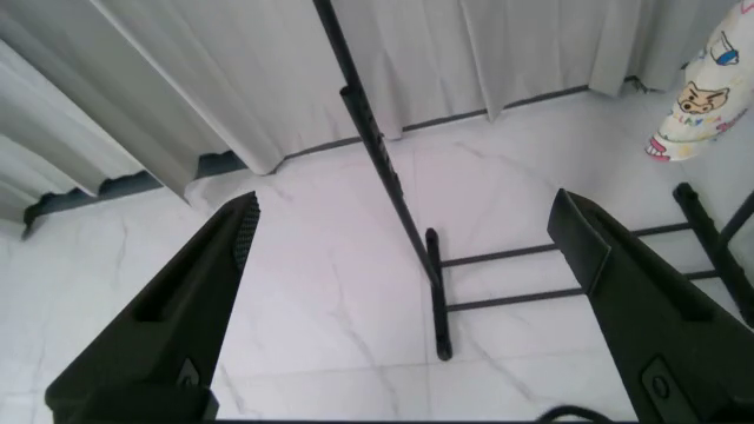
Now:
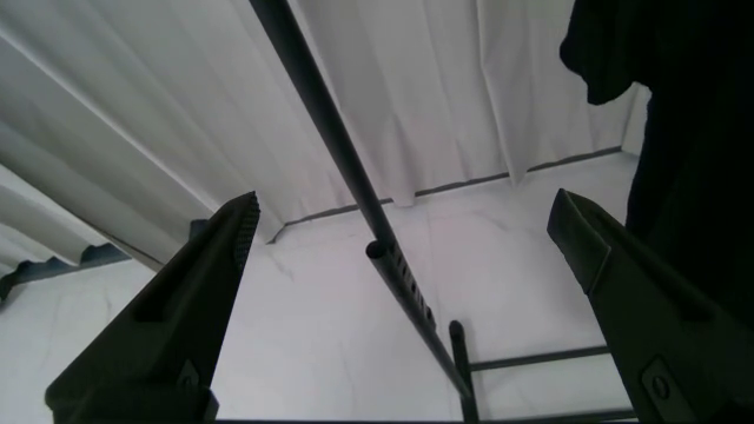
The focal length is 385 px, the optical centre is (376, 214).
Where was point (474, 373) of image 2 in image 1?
[444, 269]
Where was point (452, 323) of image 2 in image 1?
[429, 230]
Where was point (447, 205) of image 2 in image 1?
[431, 138]
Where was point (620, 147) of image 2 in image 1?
[587, 86]
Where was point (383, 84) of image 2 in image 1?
[374, 18]
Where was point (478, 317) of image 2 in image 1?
[453, 228]
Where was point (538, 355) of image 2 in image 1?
[500, 253]
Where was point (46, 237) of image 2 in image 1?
[71, 167]
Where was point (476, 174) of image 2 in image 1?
[457, 110]
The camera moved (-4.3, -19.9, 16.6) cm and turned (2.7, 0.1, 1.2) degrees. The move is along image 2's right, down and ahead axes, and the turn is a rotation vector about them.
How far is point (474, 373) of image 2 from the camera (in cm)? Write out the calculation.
Match in image 1: (444, 269)
Lens distortion: small
Corrected for the turn = (444, 269) rotated by (-2.7, -0.1, -1.2) degrees = (445, 286)
Disparity in y = 286 - 373 = -87 px
Pixels from centre = 286 - 214 = 72 px
Depth = (focal length * move down - pixels from centre * move ahead) / disparity = (385 * (-19.9) - 72 * 16.6) / (-87) = (-7661.5 - 1195.2) / (-87) = -8856.7 / (-87) = 101.8 cm
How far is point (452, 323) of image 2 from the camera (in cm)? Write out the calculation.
Match in image 1: (429, 230)
Lens distortion: small
Corrected for the turn = (429, 230) rotated by (-2.7, -0.1, -1.2) degrees = (429, 247)
Disparity in y = 247 - 323 = -76 px
Pixels from centre = 247 - 214 = 33 px
Depth = (focal length * move down - pixels from centre * move ahead) / disparity = (385 * (-19.9) - 33 * 16.6) / (-76) = (-7661.5 - 547.8) / (-76) = -8209.3 / (-76) = 108.0 cm
